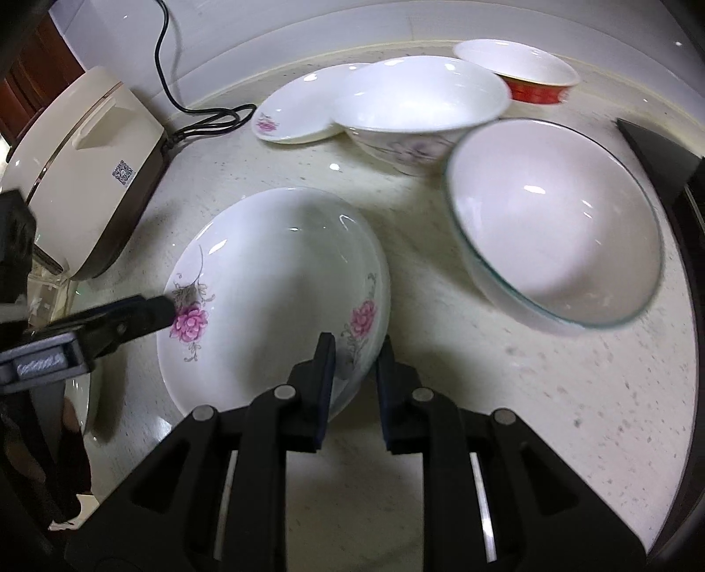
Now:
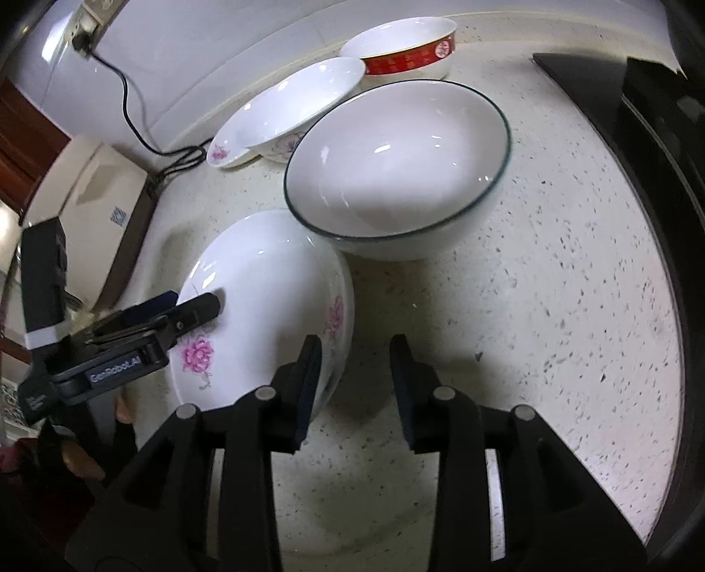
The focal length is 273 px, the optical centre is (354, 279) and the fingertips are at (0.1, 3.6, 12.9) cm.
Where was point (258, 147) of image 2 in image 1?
[372, 134]
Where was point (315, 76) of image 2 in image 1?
[438, 72]
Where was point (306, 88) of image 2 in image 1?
[424, 82]
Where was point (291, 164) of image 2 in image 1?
[453, 173]
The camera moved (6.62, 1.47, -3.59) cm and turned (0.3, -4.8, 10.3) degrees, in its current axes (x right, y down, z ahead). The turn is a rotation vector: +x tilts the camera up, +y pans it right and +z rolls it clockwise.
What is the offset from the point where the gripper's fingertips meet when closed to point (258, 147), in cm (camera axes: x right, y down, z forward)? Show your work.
Match in image 1: (372, 134)
Lens distortion: too large to triangulate
Depth by eye ≈ 14.8 cm
Right of the camera ≈ -6.0 cm
Down from the camera ≈ -8.2 cm
Offset = (right, down, depth) - fingertips = (-6.0, -8.2, 14.8) - (0.1, 3.6, 12.9) = (-6.1, -11.8, 1.9) cm
Is that point where the fingertips would close? no
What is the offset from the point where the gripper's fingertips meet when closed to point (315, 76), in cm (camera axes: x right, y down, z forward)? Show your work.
Match in image 1: (438, 72)
Lens distortion: too large to triangulate
Depth by eye ≈ 16.4 cm
Right of the camera ≈ -3.0 cm
Down from the camera ≈ -15.5 cm
Offset = (right, down, depth) - fingertips = (-3.0, -15.5, 16.4) - (0.1, 3.6, 12.9) = (-3.1, -19.1, 3.5) cm
Is that point where the fingertips would close? no
